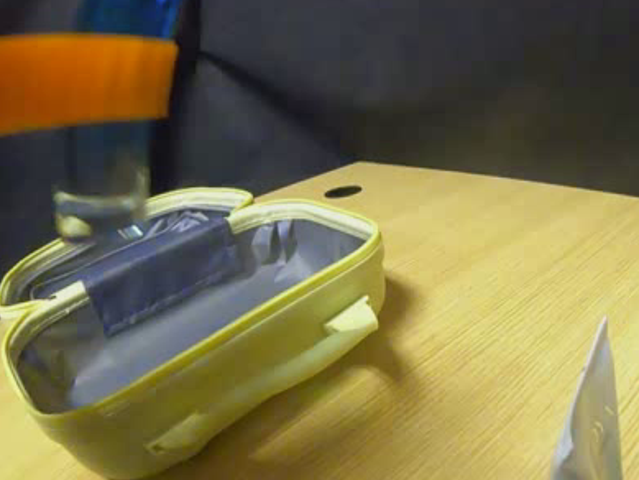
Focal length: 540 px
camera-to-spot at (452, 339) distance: 34.1 centimetres
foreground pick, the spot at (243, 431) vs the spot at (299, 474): the spot at (299, 474)
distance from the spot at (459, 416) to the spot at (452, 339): 8.4 centimetres
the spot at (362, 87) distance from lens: 75.1 centimetres
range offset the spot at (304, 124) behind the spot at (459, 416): 62.9 centimetres
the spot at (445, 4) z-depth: 57.0 centimetres
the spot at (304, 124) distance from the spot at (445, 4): 37.3 centimetres
